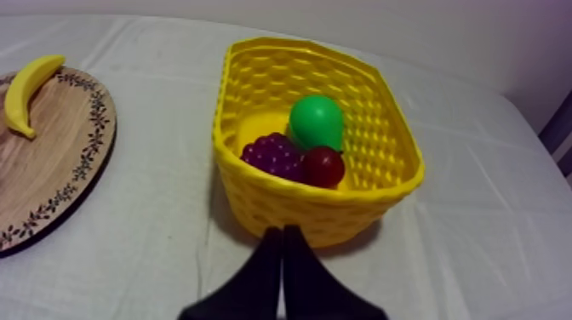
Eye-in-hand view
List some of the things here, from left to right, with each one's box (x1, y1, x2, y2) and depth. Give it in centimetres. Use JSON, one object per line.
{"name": "round wooden board", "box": [0, 67, 116, 256], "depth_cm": 33.8}
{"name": "yellow banana", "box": [4, 55, 66, 139], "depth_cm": 32.6}
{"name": "yellow plastic basket", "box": [213, 37, 424, 248], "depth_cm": 39.0}
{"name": "purple grape bunch", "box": [241, 133, 303, 182], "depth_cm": 32.3}
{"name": "green pear", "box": [289, 95, 343, 151], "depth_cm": 37.0}

